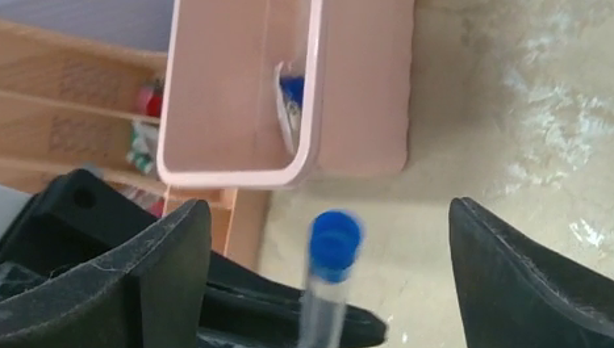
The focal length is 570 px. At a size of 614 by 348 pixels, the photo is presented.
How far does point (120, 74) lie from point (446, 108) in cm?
52.4

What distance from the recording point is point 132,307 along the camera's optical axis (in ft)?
0.307

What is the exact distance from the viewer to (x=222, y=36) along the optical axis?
0.583 metres

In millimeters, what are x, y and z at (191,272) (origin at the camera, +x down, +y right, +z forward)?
(22, -25, 129)

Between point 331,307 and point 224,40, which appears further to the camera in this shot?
point 224,40

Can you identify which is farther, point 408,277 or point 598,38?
point 408,277

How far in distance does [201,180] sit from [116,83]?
0.409 metres

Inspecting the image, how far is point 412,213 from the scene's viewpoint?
0.502 meters

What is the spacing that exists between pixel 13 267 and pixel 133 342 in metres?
0.105

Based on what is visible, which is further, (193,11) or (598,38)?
(193,11)

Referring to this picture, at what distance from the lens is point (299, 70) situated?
622 millimetres

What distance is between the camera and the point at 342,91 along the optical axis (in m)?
0.426

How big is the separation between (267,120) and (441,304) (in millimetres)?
268

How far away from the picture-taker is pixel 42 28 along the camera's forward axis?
2.540 ft

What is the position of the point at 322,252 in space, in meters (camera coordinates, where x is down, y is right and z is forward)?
(0.019, 0.004, 0.139)

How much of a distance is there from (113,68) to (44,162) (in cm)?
16.0

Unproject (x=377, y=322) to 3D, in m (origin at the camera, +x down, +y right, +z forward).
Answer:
(0.050, 0.024, 0.194)

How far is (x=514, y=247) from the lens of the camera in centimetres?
10.4

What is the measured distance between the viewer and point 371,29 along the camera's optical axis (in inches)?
17.86

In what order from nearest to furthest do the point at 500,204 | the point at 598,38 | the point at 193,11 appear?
the point at 598,38 < the point at 500,204 < the point at 193,11

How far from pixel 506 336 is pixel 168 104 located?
1.579ft

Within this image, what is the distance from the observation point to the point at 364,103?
0.451m

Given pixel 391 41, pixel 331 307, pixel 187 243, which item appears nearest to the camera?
pixel 187 243
